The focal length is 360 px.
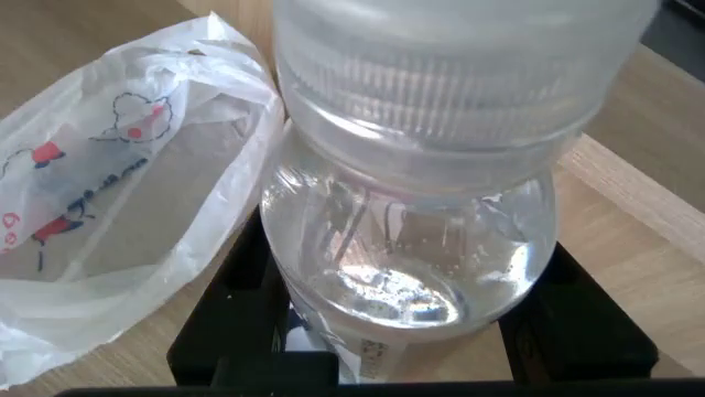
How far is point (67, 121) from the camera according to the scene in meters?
0.333

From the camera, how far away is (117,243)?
0.345 meters

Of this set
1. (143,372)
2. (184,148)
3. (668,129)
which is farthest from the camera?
(184,148)

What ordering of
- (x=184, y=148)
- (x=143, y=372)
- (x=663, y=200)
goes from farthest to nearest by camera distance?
(x=184, y=148)
(x=143, y=372)
(x=663, y=200)

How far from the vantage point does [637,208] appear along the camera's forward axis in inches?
8.56

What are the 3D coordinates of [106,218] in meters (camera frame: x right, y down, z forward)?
(-0.241, 0.022, 0.352)

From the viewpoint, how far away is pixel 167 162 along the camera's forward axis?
15.78 inches

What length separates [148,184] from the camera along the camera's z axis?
38.3 cm

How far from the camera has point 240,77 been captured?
1.211 feet

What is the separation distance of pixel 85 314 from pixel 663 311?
2.065 ft

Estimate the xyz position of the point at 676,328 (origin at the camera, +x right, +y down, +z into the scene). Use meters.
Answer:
(0.430, 0.172, 0.465)

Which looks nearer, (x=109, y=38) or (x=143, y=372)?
(x=143, y=372)

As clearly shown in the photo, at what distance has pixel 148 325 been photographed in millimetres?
316

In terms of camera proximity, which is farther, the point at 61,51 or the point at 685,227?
the point at 61,51

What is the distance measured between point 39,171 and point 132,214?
0.084 m

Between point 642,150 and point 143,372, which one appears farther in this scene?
point 143,372

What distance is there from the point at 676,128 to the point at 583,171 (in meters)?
0.085

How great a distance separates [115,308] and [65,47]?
372mm

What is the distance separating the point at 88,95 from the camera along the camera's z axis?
0.356m

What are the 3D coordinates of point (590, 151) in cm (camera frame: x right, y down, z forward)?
(14.4, -2.7, 21.2)

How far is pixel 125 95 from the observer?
1.256 feet

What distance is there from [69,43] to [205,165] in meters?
0.247

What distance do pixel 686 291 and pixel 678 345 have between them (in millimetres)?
117
